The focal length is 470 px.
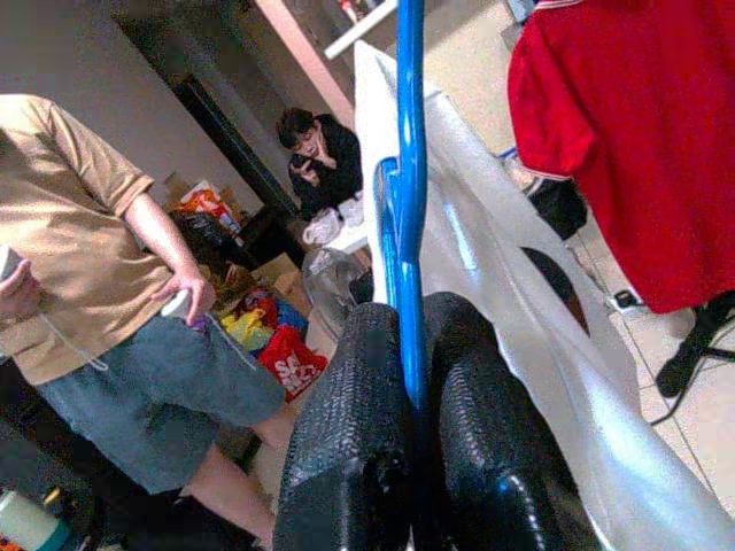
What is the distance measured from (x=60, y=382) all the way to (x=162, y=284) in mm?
275

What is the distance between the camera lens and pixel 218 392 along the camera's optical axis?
3.395 feet

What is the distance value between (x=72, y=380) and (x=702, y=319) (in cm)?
129.5

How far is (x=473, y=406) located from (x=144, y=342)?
1024mm

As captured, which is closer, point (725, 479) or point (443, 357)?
point (443, 357)

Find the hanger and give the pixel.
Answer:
[407,230]

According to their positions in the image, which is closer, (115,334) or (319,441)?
(319,441)

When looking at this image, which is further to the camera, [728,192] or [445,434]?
[728,192]

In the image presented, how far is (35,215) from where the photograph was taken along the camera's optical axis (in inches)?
34.63

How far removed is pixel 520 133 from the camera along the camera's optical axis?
801 mm

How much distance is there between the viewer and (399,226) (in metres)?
0.080

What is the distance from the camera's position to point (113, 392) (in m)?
0.955

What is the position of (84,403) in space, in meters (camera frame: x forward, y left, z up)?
(0.942, 0.585, -0.277)

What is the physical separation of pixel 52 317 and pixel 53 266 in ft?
0.321

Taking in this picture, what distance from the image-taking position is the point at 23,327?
87.2 cm

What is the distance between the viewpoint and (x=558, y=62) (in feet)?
2.445

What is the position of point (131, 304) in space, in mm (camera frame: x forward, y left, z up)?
(949, 490, -74)

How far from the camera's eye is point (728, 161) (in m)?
0.754
